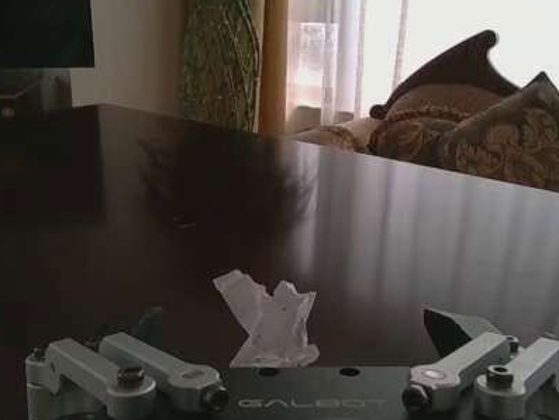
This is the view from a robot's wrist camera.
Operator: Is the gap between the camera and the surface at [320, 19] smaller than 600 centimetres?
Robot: yes
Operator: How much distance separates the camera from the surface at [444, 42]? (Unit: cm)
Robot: 223.3 centimetres
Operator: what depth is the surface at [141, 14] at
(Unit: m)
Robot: 2.639 metres
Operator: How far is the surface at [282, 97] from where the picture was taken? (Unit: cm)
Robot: 272.2 centimetres
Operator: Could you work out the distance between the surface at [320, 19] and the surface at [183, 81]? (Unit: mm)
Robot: 820 millimetres
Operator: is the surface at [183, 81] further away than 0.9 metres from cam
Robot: yes
